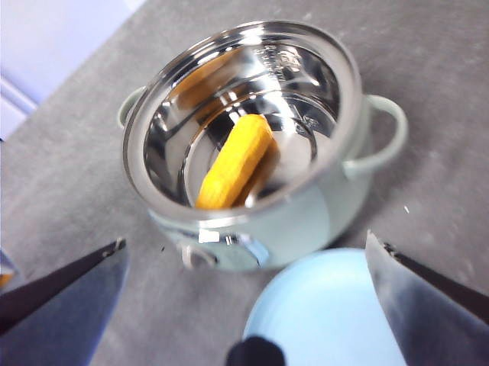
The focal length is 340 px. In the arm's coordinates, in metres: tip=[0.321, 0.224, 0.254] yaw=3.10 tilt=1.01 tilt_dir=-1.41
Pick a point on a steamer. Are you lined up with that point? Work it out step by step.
Steamer: pixel (306, 221)
Where the gripper would land if it went straight down: (323, 349)
Gap right in the image ≈ 0.006 m (measured parallel to the ground, though from here the point appears left of the landing spot)
Gap up in the image ≈ 0.084 m
Image right, in the arm's axes = (cos(yaw), sin(yaw)) = (cos(3.10), sin(3.10)) = (-0.999, 0.042)
Image up, in the arm's axes = (-sin(yaw), cos(yaw)) = (-0.042, -0.999)
Move = gap right × image right + gap up × image up = 0.006 × (-0.999, 0.042) + 0.084 × (-0.042, -0.999) = (-0.010, -0.084) m
Goal = tip + move = (0.321, 0.224) + (-0.010, -0.084) = (0.311, 0.140) m
Length of the move = √((-0.010)² + (-0.084)²) = 0.085 m
Lined up (within 0.02 m)? 0.085 ≥ 0.02, so no
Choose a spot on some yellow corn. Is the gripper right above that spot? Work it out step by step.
Yellow corn: pixel (233, 160)
Where the gripper would land if it went straight down: (323, 349)
Gap right in the image ≈ -0.063 m
Gap up in the image ≈ 0.168 m
Image right, in the arm's axes = (cos(yaw), sin(yaw)) = (cos(3.10), sin(3.10)) = (-0.999, 0.042)
Image up, in the arm's axes = (-sin(yaw), cos(yaw)) = (-0.042, -0.999)
Move = gap right × image right + gap up × image up = -0.063 × (-0.999, 0.042) + 0.168 × (-0.042, -0.999) = (0.056, -0.170) m
Goal = tip + move = (0.321, 0.224) + (0.056, -0.170) = (0.377, 0.054) m
Length of the move = √(0.056² + (-0.170)²) = 0.179 m
Lined up (within 0.02 m)? 0.179 ≥ 0.02, so no
